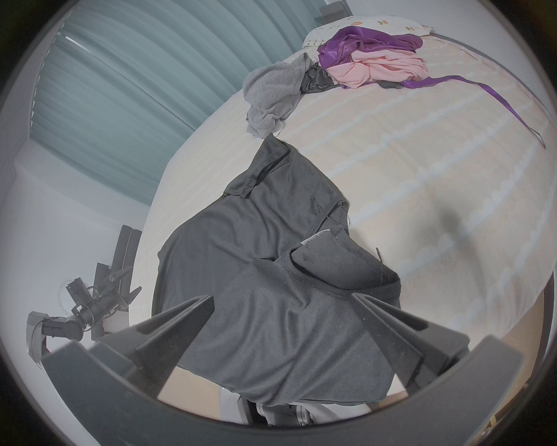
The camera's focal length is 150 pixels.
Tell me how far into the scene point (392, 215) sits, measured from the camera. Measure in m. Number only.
0.143
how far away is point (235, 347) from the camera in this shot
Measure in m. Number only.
0.184
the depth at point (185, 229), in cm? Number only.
38.7
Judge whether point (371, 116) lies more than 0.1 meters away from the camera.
yes
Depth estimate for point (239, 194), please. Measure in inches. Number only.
11.3
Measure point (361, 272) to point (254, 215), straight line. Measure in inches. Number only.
7.2
